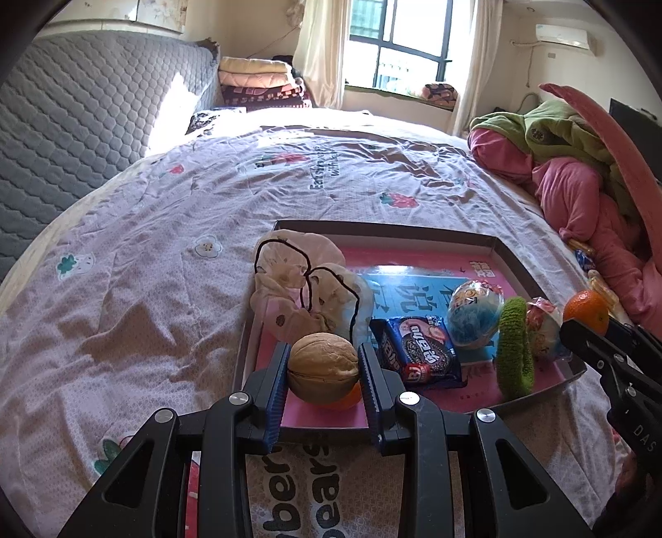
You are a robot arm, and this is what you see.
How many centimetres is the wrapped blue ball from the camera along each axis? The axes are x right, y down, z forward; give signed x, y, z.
(11.2, 2.3, 16.8)
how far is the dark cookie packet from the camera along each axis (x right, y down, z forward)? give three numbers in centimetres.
(6.5, 4.7, 16.4)
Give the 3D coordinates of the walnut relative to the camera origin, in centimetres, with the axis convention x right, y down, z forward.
(-0.1, 3.3, 9.9)
